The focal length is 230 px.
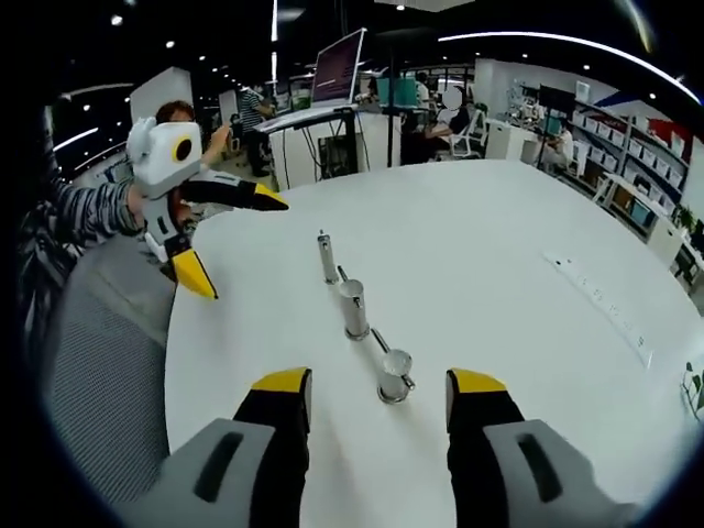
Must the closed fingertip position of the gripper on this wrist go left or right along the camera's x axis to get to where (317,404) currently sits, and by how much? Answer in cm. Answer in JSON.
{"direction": "left", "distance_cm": 4.7}

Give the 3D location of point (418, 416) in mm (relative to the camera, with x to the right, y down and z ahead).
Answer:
(44, 124, 164)

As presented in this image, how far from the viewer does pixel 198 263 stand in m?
0.15

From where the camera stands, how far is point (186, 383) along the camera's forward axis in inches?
6.94

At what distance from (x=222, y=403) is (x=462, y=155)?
2642 millimetres

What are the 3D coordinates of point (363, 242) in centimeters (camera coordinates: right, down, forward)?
(-0.4, -3.9, 34.7)

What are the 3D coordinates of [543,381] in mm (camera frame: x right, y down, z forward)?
(182, 115, 166)

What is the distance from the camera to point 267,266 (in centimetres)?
31.6

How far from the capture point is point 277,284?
288mm

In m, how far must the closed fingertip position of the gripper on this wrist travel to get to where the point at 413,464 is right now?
0.10

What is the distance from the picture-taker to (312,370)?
20.2 cm

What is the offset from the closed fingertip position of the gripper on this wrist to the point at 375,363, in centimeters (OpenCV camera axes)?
(0.5, 2.7, 8.0)

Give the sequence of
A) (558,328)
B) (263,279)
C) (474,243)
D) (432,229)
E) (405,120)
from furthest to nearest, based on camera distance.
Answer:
(405,120) → (432,229) → (474,243) → (263,279) → (558,328)

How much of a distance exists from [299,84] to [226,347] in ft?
16.96

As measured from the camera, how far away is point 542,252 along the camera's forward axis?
0.32 meters

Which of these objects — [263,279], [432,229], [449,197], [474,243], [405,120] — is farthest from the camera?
[405,120]

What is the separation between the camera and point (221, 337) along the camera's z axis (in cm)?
22.6

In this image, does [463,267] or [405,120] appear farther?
[405,120]

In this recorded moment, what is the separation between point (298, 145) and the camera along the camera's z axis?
5.729 ft

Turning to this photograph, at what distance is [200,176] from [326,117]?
0.43 metres

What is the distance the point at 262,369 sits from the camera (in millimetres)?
200

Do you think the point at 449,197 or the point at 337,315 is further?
the point at 449,197

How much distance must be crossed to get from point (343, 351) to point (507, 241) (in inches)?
12.35

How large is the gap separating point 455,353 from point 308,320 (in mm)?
158

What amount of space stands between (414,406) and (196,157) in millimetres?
322

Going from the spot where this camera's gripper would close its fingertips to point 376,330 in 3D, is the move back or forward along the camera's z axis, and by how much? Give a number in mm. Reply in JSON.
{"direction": "forward", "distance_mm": 107}
